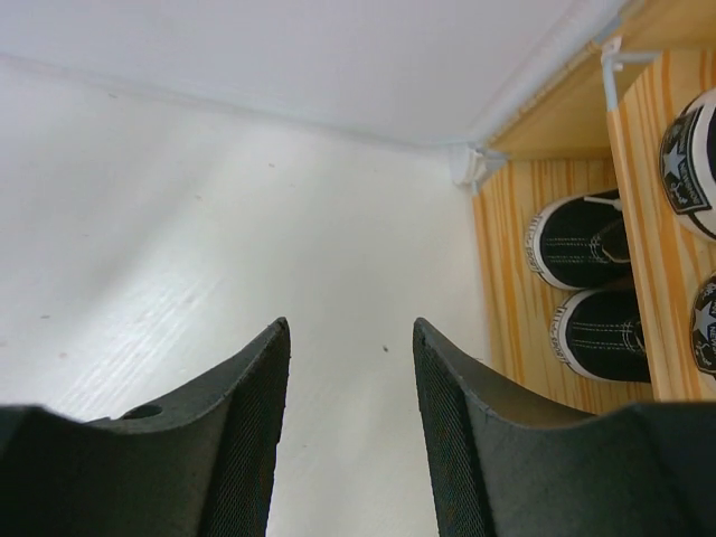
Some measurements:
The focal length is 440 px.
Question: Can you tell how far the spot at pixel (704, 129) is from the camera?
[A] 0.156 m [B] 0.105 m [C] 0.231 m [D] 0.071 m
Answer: [A] 0.156 m

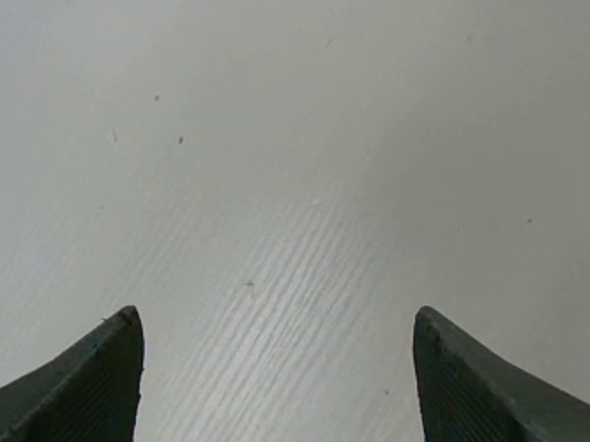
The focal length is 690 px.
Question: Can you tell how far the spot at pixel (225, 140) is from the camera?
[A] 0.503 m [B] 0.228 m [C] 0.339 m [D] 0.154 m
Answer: [C] 0.339 m

